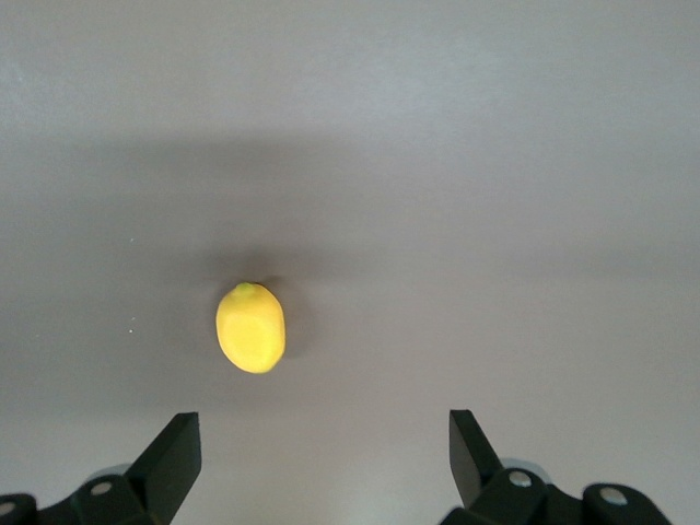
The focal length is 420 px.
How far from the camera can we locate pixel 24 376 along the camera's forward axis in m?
0.445

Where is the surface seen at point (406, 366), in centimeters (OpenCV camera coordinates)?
(5.8, 11.1, 45.7)

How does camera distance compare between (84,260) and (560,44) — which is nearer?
(560,44)

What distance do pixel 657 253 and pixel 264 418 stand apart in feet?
1.478

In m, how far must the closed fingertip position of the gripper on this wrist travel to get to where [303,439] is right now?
0.352

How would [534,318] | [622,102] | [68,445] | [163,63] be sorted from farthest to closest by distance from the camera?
1. [68,445]
2. [534,318]
3. [622,102]
4. [163,63]

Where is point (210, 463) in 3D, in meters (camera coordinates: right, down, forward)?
(-0.165, 0.232, 0.489)

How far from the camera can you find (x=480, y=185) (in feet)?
1.301

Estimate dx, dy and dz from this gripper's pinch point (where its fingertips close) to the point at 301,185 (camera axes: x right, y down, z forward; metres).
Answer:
(-0.037, -0.132, 0.227)

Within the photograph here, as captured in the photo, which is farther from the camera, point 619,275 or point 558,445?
point 558,445

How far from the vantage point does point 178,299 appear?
0.423 metres

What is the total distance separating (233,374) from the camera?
1.488 feet

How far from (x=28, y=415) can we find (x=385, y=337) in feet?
1.310

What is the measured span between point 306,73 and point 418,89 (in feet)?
0.319

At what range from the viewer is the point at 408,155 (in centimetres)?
38.6

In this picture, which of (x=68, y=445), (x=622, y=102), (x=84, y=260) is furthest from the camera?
(x=68, y=445)

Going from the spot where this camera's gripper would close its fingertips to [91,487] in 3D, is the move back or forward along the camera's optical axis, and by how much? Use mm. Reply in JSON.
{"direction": "back", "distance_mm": 62}

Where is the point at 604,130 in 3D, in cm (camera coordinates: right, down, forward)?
(23.0, -12.2, 38.4)

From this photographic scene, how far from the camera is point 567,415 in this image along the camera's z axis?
0.486m

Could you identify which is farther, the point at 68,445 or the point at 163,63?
the point at 68,445

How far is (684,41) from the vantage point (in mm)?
362

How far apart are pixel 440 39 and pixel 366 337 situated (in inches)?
11.30

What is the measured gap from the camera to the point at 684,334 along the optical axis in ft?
1.497

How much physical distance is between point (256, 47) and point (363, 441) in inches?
16.52

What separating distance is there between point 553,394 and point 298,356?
0.956ft

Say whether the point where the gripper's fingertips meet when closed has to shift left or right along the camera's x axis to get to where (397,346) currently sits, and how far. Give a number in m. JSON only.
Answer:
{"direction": "right", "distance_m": 0.058}

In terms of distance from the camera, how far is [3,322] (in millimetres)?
424
